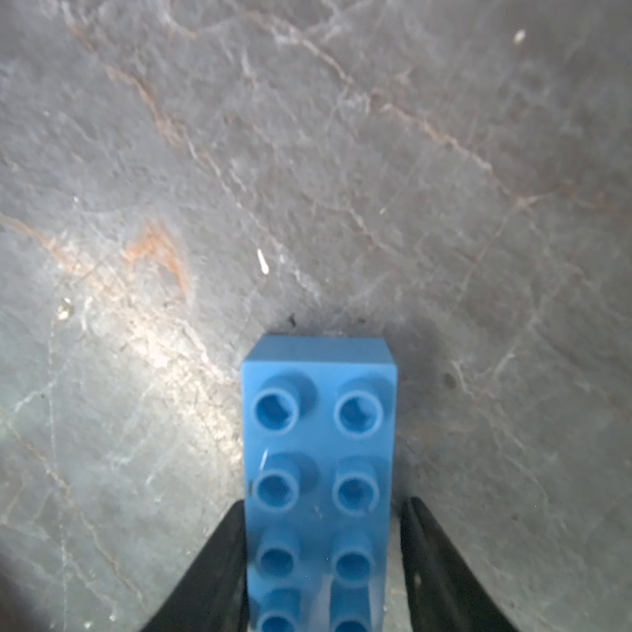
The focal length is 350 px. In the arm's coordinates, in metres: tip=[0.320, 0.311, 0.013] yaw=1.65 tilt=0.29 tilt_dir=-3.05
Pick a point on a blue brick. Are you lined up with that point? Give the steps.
Blue brick: pixel (317, 385)
Spot straight below the gripper: (329, 517)
Error right in the image: about -0.003 m
Error up in the image: about 0.040 m
Image right, in the arm's axes = (cos(yaw), sin(yaw)) = (cos(1.65), sin(1.65)) = (-0.079, 0.997)
Image up, in the arm's axes = (-sin(yaw), cos(yaw)) = (-0.997, -0.079)
Move = error right * image right + error up * image up = -0.003 * (-0.079, 0.997) + 0.040 * (-0.997, -0.079) = (-0.040, -0.006) m
New position = tip + move = (0.320, 0.311) + (-0.040, -0.006) = (0.280, 0.305) m
Distance to move = sqrt((-0.040)^2 + (-0.006)^2) = 0.040 m
Lined up (within 0.02 m)? 0.040 >= 0.02, so no
